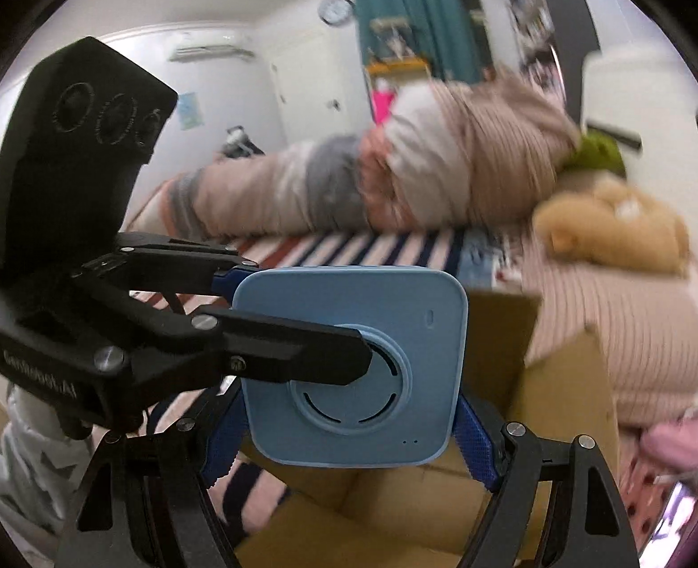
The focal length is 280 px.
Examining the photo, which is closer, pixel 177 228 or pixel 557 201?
pixel 557 201

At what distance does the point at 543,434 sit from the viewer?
0.118 m

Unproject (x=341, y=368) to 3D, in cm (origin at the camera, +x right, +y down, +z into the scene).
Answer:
(-0.2, 2.4, 7.6)

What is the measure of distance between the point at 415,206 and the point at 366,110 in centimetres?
275.6

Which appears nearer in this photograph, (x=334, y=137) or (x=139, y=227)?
(x=334, y=137)

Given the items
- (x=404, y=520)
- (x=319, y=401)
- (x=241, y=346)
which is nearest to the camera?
(x=241, y=346)

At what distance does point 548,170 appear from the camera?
41.2 centimetres

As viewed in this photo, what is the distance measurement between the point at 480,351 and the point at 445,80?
2.852 meters

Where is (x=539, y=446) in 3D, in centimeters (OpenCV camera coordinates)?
(5.6, 4.6, 5.5)

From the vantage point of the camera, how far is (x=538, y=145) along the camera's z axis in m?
0.402

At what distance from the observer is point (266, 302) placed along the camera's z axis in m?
0.086

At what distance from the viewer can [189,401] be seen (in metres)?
0.340

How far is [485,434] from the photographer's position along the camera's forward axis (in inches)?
2.61

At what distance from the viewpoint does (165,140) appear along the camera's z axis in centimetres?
188.6

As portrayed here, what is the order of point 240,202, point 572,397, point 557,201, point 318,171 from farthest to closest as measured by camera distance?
point 240,202 > point 318,171 > point 557,201 > point 572,397

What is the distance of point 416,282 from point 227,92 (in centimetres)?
341.1

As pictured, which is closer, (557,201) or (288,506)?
(288,506)

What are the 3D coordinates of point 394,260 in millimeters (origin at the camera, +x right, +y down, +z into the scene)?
(94, -48, 567)

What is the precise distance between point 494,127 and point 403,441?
22.57 inches

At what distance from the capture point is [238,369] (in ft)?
0.212

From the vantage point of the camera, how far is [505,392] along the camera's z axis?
8.17 inches

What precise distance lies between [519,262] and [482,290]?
38.2cm

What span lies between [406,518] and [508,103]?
28.94 inches
